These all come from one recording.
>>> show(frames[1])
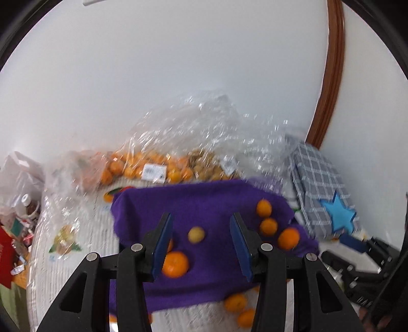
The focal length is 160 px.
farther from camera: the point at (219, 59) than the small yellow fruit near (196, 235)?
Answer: Yes
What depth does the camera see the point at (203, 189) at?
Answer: Somewhere near 32.1cm.
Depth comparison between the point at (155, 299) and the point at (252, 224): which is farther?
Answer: The point at (252, 224), by depth.
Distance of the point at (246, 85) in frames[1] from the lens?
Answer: 38.6cm.
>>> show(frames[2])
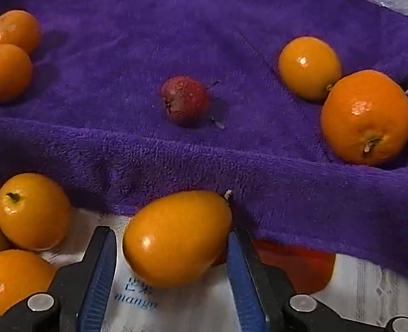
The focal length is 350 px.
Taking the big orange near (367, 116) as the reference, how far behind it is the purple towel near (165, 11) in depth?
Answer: It's 11.7cm deeper.
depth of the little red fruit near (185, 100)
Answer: 15.9cm from the camera.
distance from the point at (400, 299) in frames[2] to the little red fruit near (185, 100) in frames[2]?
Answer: I'd say 13.0cm.
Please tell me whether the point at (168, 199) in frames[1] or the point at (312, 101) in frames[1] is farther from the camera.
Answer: the point at (312, 101) in frames[1]
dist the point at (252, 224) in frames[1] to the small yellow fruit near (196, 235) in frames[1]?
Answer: They're about 11.7cm apart.
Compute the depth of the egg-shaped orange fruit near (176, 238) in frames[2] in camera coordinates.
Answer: That's 11.0cm.
